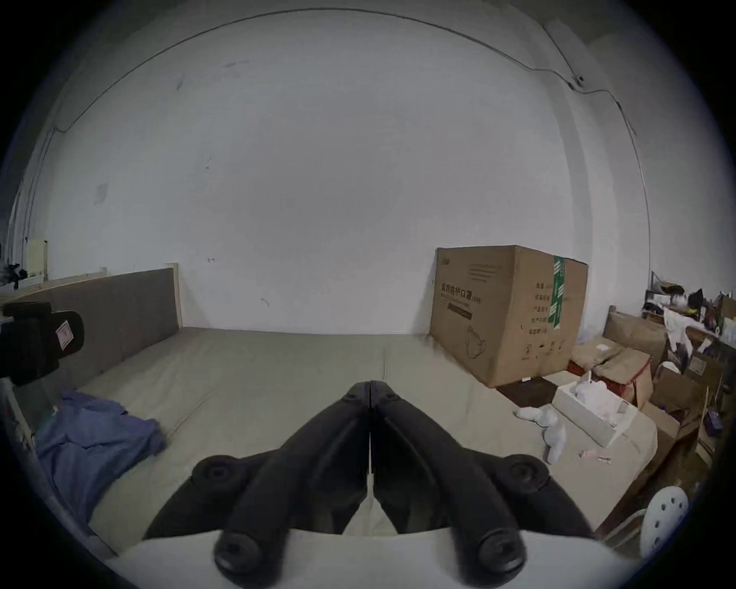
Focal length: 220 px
Depth check: which is nearer the camera, the spot at pixel (539,323) or the spot at pixel (261,421)? -> The spot at pixel (261,421)
Given 200 centimetres, is the spot at pixel (309,267) nearer the camera than that? (yes/no) -> Yes
Find the depth of the spot at pixel (283,116). Use centimetres. Roughly is fine. Write numbers in words. -> Ninety centimetres
Q: distance between the spot at pixel (283,116) and the spot at pixel (539,323) (centimetres)? Roughly is fine. Write numbers in words. -> One hundred fifty-nine centimetres
From the camera, how far is the spot at pixel (381,153) (centimetres)? Roughly is fine. Write numbers in words. -> One hundred one centimetres
I want the depth gap: how far behind the spot at pixel (286,428) is the spot at pixel (546,223) (centimetres)? Roughly is fine. Write numbers in words. -> Sixty-nine centimetres
